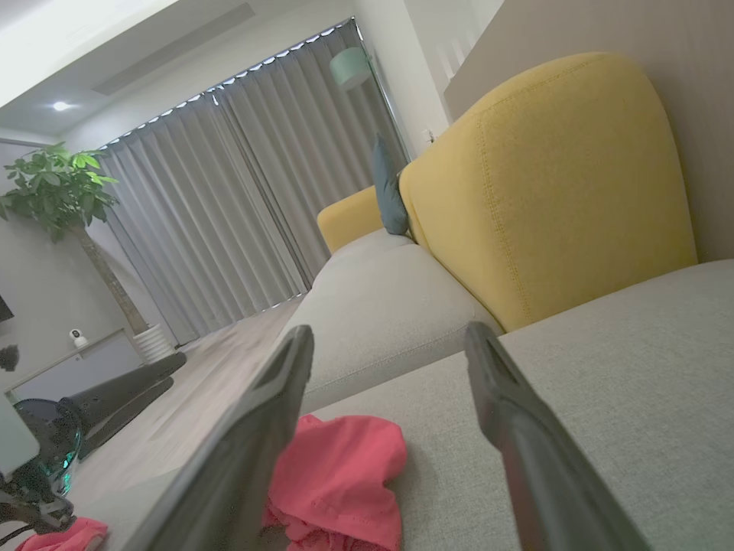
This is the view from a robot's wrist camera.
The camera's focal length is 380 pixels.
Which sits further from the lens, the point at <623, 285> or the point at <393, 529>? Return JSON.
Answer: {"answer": "point at <623, 285>"}
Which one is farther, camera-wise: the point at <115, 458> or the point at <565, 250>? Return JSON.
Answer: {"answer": "point at <115, 458>"}
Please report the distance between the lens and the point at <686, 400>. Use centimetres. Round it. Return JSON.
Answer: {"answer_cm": 25}
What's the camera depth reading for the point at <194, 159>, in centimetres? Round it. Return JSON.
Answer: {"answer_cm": 378}
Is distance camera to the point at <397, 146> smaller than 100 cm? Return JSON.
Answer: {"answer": false}
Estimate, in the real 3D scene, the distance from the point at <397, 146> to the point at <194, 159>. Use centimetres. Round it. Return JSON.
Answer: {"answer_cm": 196}
